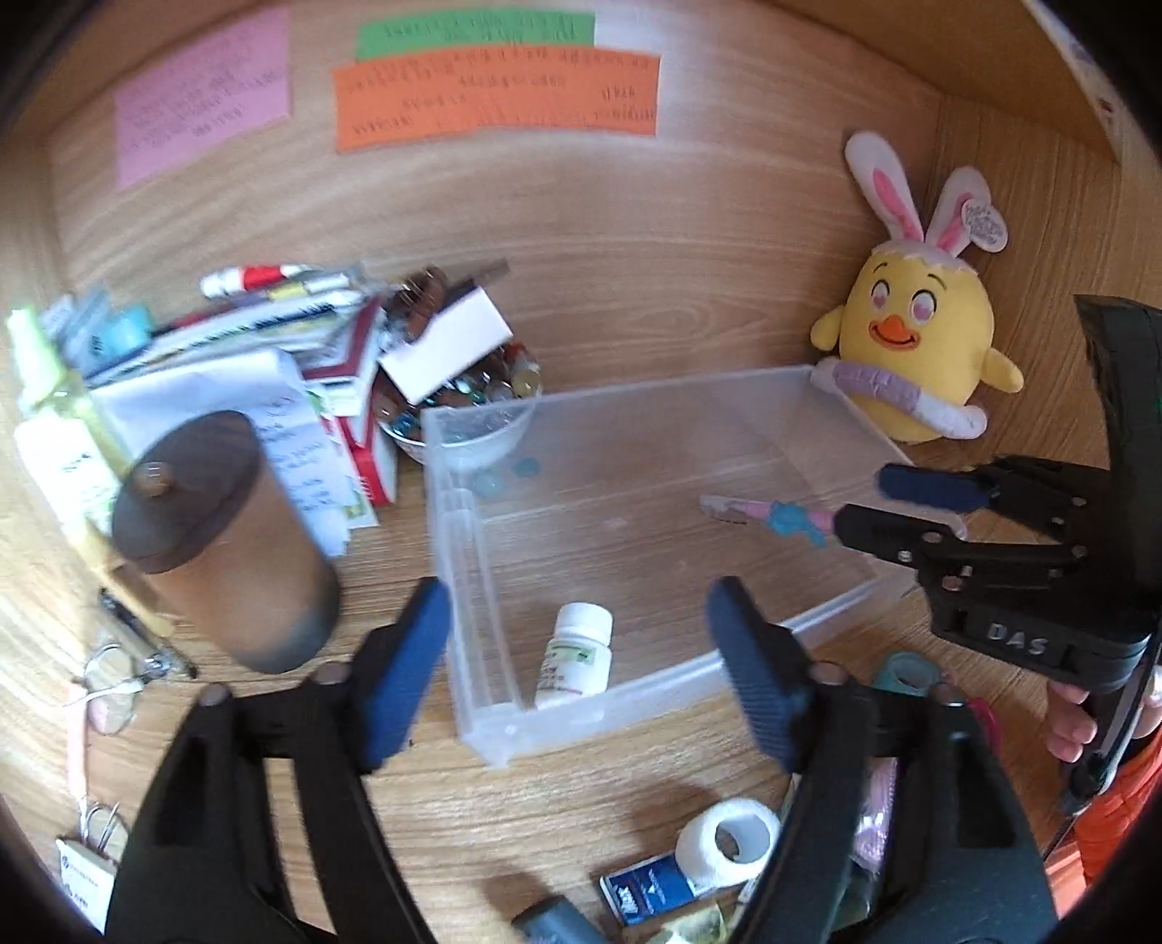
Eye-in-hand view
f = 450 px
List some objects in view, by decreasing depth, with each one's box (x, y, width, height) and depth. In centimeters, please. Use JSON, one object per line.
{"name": "clear plastic bin", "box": [423, 366, 490, 399], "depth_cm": 27.9}
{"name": "yellow plush toy", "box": [810, 131, 213, 312], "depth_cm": 26.8}
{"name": "white pill bottle", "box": [535, 602, 79, 106], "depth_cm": 17.3}
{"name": "brown canister", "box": [112, 411, 228, 262], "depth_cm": 11.9}

